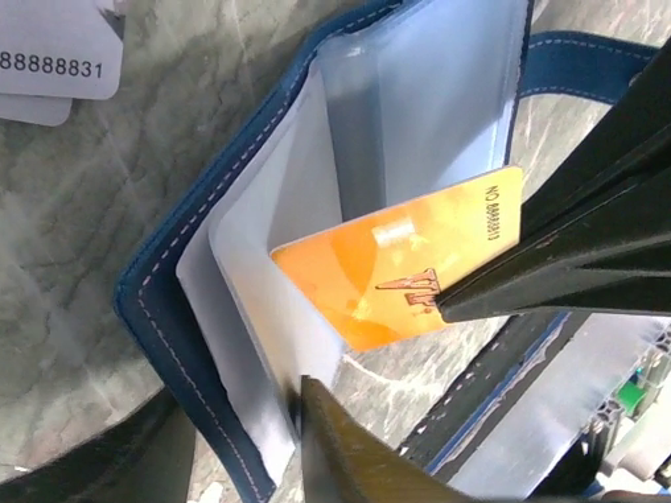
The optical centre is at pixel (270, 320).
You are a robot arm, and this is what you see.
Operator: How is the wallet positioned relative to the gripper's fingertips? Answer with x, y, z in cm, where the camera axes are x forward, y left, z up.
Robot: 0.3, -3.5, 7.0
